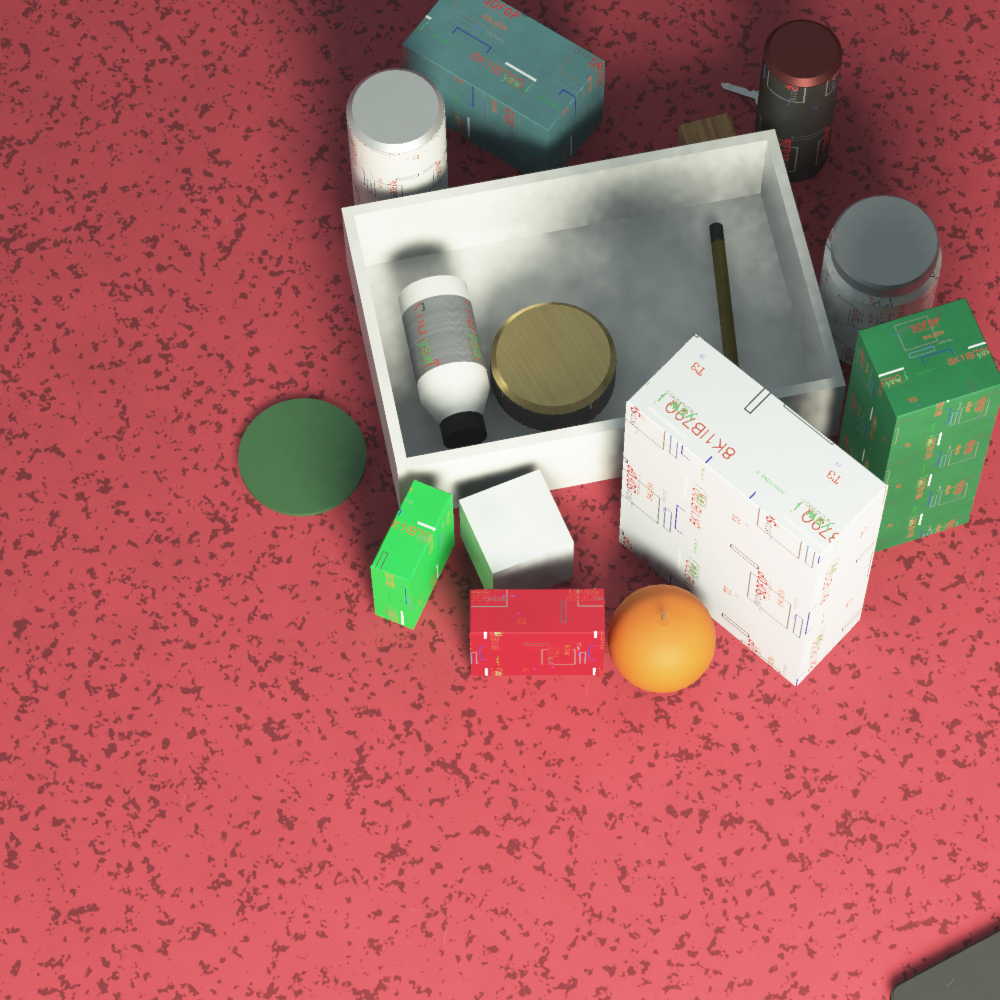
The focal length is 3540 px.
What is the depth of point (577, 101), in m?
2.425
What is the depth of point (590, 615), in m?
2.259
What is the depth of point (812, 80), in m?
2.356
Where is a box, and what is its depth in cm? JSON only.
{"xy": [413, 554], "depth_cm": 227.0}
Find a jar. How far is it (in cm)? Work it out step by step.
Position in the image: (878, 267)
Edges: (821, 272), (935, 290)
Size in pixels = √((935 − 821)² + (290 − 272)²) = 115 px
Real size ≈ 7.6 cm
Distance = focal length × real size / size in pixels = 3540 × 7.6 / 115 = 233.9 cm
